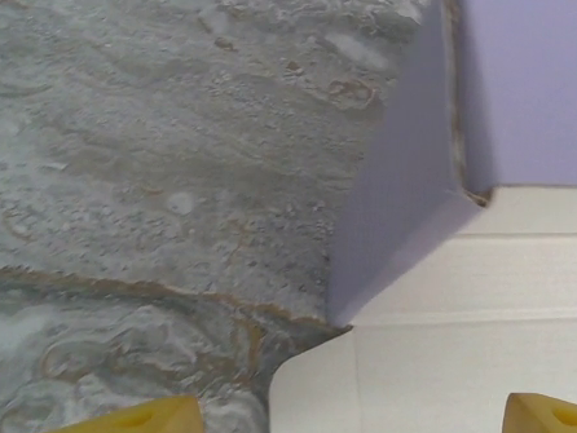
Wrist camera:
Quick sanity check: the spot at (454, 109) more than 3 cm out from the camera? Yes.
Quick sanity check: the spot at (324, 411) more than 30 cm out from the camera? No.
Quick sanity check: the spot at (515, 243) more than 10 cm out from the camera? Yes.
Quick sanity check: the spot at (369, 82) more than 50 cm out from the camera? No.
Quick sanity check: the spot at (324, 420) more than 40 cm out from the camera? No.
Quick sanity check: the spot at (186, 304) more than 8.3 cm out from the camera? Yes.
